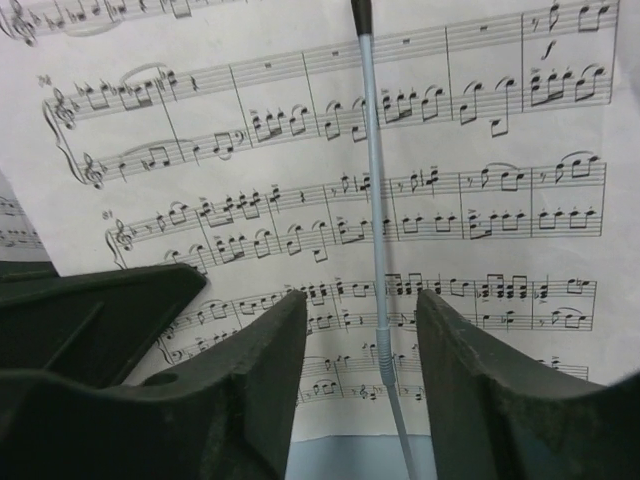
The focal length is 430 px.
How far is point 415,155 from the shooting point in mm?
140

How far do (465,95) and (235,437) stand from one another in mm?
109

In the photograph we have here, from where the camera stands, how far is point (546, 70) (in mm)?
116

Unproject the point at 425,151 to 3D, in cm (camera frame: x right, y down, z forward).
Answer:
(3.4, -2.9, 13.8)

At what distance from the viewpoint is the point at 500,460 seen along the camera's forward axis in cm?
5.8

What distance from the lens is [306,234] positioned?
16.7cm

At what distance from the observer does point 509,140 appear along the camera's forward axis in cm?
12.8

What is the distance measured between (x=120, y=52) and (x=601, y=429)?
158 mm

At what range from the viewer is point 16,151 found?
15.6 cm

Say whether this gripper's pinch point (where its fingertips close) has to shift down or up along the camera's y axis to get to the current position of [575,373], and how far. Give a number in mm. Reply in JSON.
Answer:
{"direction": "down", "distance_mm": 32}

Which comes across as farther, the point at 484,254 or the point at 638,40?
the point at 484,254

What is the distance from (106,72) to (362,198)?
92 mm

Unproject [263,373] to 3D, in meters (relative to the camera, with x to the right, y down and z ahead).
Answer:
(-0.011, 0.027, 0.090)

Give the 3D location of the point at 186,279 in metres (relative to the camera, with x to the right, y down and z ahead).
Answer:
(-0.050, 0.015, 0.171)

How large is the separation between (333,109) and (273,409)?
9.3 cm

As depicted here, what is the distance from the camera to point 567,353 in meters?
0.15

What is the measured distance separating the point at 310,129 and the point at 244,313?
0.276 ft

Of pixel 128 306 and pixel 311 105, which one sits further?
pixel 128 306

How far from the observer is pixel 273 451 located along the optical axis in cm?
9.9

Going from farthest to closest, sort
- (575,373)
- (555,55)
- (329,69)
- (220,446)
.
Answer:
(575,373) → (329,69) → (555,55) → (220,446)

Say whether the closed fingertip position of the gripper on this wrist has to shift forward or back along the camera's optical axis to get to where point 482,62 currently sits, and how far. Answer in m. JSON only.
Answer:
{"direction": "back", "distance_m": 0.028}

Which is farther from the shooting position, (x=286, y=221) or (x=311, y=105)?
(x=286, y=221)

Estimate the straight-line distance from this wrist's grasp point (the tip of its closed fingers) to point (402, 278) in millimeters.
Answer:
24

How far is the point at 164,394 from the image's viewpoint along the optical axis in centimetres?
6.0

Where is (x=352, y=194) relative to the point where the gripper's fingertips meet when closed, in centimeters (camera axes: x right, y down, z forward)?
(-0.2, -3.6, 0.6)

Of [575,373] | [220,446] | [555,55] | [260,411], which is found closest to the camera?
[220,446]
